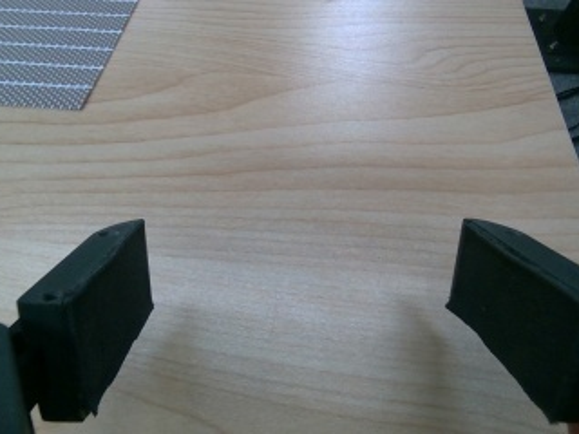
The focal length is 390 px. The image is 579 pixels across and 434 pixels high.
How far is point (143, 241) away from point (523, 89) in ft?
0.522

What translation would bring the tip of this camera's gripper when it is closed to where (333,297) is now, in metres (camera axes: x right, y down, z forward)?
(0.010, 0.017, 0.003)

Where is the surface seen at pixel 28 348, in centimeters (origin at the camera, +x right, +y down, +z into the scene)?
(-4.1, 2.1, 6.0)

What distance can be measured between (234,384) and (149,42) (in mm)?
152

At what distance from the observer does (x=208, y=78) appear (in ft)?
0.536

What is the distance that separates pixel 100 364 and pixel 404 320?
0.080 metres

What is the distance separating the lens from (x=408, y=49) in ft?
0.574

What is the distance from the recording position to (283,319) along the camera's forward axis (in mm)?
112

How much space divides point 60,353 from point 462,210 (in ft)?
0.395

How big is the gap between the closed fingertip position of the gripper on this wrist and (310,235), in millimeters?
14

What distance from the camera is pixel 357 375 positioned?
105 millimetres

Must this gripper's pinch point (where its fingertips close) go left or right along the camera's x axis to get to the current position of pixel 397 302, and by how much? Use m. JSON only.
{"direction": "right", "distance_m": 0.028}

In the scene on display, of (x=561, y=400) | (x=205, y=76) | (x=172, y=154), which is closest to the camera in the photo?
(x=561, y=400)

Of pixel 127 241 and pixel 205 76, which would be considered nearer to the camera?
pixel 127 241

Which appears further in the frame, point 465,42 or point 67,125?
point 465,42

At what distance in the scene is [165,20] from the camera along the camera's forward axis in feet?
0.604

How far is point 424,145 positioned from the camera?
0.147 metres

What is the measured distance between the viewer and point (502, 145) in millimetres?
147

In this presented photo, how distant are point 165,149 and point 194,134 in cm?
1.2

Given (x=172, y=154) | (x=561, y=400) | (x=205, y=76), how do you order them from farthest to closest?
(x=205, y=76) → (x=172, y=154) → (x=561, y=400)

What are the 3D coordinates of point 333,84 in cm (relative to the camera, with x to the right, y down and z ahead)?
(1.8, -5.5, 16.3)

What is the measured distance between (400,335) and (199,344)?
5.6cm

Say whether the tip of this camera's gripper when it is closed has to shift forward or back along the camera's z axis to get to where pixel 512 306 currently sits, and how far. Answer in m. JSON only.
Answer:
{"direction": "back", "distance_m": 0.037}

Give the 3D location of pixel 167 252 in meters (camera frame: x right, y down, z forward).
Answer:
(-0.039, 0.011, 0.122)

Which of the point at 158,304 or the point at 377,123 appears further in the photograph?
the point at 377,123

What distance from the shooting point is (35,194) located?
0.132m

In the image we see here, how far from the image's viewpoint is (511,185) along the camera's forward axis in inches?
5.44
